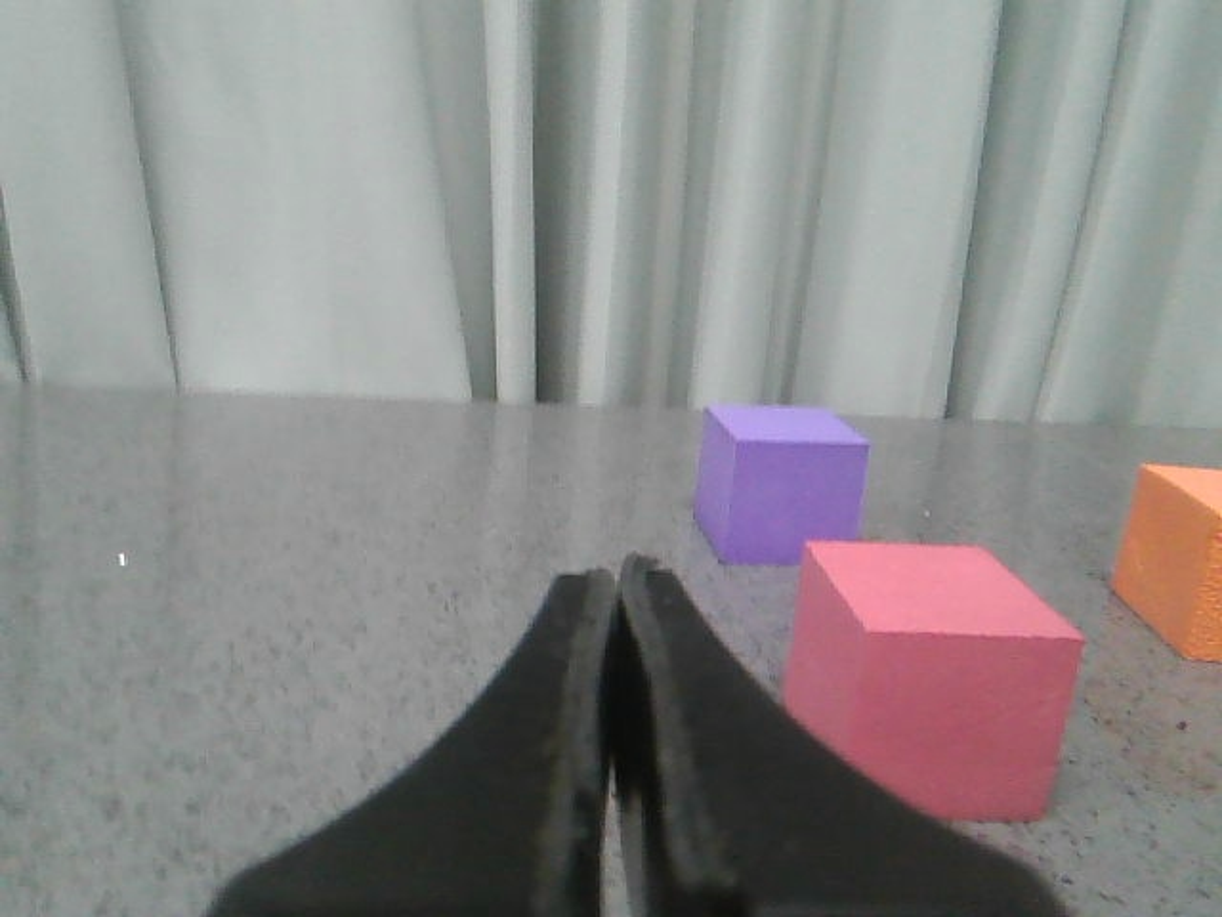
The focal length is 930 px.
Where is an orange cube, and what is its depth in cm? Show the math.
Pixel: (1169, 562)
Opposite edges: (1166, 467), (1166, 639)
Size in the image = 639 − 467 = 172 px
Physical size ≈ 7.0 cm
Depth = focal length × physical size / size in the image = 930 × 7.0 / 172 = 37.8 cm
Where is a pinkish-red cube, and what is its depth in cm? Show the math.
Pixel: (930, 667)
Opposite edges: (790, 657), (1069, 699)
Size in the image = √((1069 − 790)² + (699 − 657)²) = 282 px
Physical size ≈ 8.1 cm
Depth = focal length × physical size / size in the image = 930 × 8.1 / 282 = 26.7 cm
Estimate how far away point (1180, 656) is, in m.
0.363
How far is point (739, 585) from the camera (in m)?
0.396
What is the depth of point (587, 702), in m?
0.083
